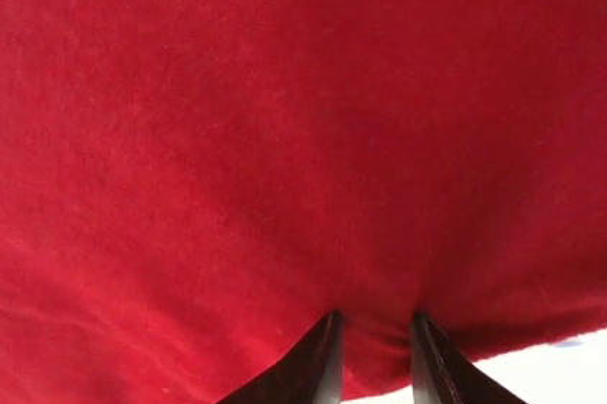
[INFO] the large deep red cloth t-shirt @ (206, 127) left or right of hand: left
